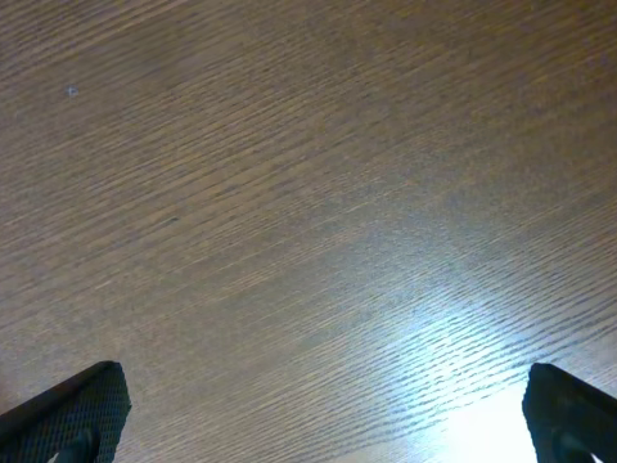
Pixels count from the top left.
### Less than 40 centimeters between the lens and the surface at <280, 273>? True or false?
true

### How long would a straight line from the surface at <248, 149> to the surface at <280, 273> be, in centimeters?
about 6.8 centimeters

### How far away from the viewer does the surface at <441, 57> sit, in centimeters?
about 21.7 centimeters

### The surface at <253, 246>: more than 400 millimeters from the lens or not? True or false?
false

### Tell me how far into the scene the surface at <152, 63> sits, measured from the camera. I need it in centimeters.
about 20.3 centimeters

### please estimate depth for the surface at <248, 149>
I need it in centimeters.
about 21.6 centimeters

